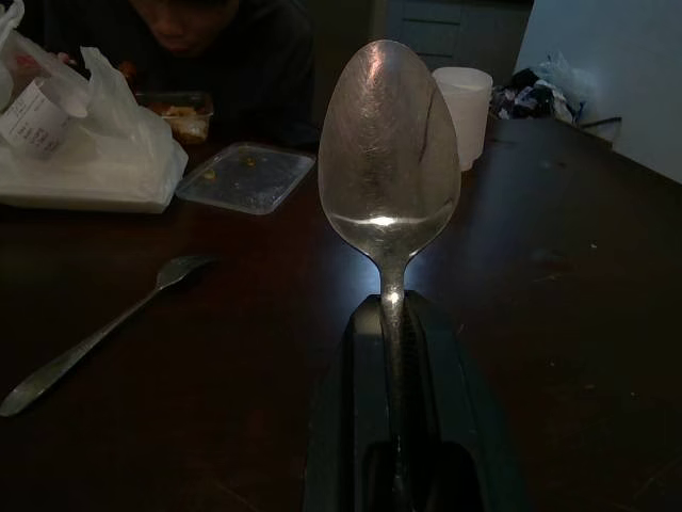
How distant is the spot at column 255, row 291 from the spot at column 256, row 429? Give it in inches. 4.6 inches.
Which sits further from the lens, the spot at column 128, row 265 or the spot at column 255, row 197? The spot at column 255, row 197.
What depth would a depth sensor at the camera report for the spot at column 542, row 424? Give it in inches. 9.5 inches.
Judging from the image, how far is the spot at column 255, row 197 from the spot at column 314, row 356? Give it in inches. 8.8 inches.
